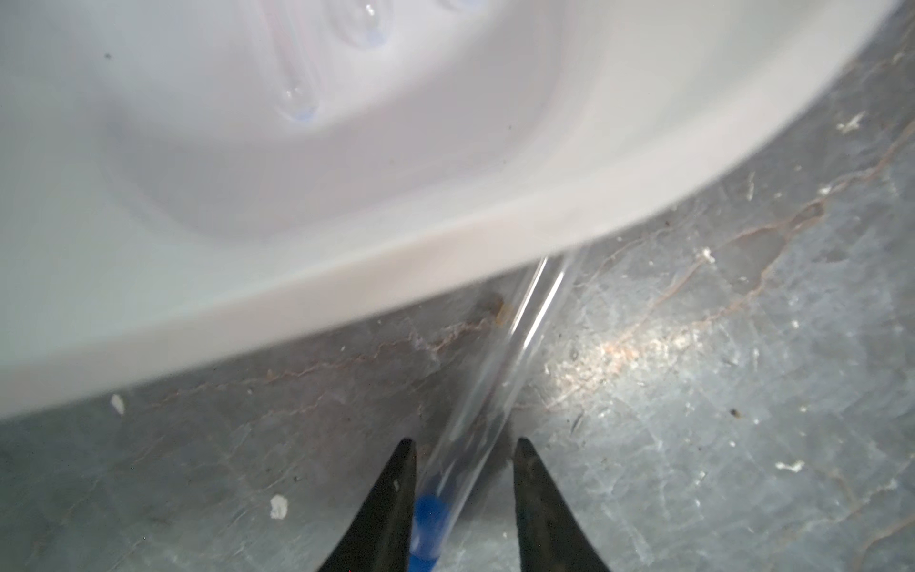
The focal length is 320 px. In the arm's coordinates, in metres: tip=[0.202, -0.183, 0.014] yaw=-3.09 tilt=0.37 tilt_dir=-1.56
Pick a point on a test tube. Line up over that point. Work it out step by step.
Test tube: pixel (501, 367)
Where the gripper would land: (461, 447)
Gap right in the image ≈ 0.012 m
Gap up in the image ≈ 0.024 m
Image right, in the arm's axes = (cos(yaw), sin(yaw)) = (cos(-3.09), sin(-3.09)) = (-0.999, -0.052)
Image up, in the arm's axes = (-sin(yaw), cos(yaw)) = (0.052, -0.999)
Move = gap right × image right + gap up × image up = 0.012 × (-0.999, -0.052) + 0.024 × (0.052, -0.999) = (-0.011, -0.025) m
New position = tip + move = (0.202, -0.183) + (-0.011, -0.025) = (0.191, -0.208) m
Distance to move = √((-0.011)² + (-0.025)²) = 0.027 m
Lined up before the move (within 0.02 m)? 0.027 ≥ 0.02, so no
